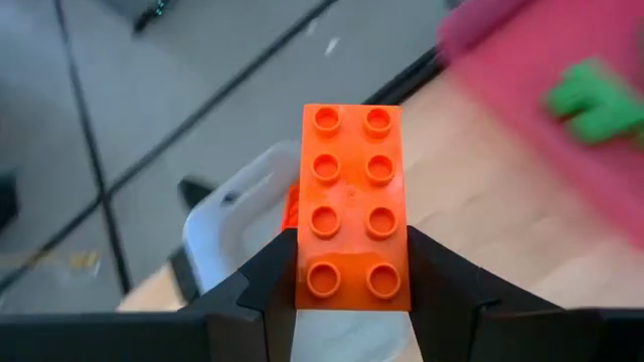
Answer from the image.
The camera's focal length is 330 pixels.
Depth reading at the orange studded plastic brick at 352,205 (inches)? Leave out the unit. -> 3.9
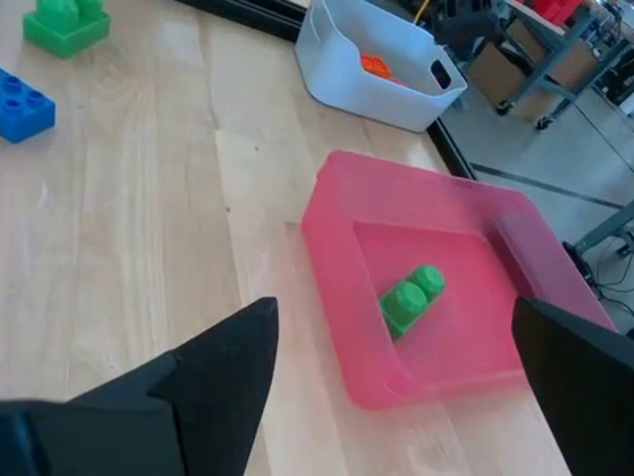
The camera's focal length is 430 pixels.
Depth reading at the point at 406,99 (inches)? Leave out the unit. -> 18.8
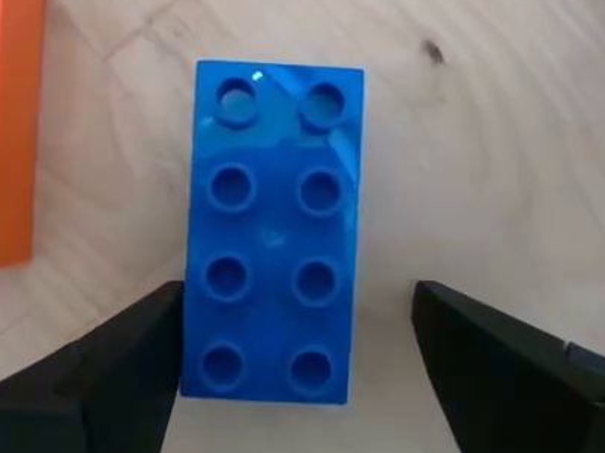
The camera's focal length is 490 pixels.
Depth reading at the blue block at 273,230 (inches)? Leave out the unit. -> 3.1
